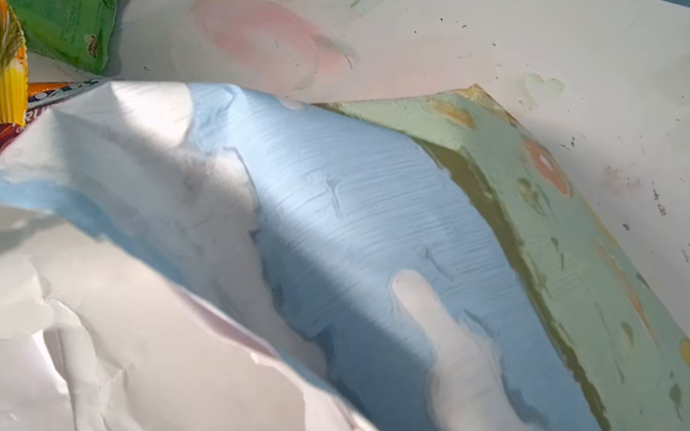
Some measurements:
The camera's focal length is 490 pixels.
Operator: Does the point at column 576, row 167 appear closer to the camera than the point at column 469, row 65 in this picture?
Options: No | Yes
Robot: Yes
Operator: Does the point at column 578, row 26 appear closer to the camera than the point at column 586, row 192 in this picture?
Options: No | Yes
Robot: No
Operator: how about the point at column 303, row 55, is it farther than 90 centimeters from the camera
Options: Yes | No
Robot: No
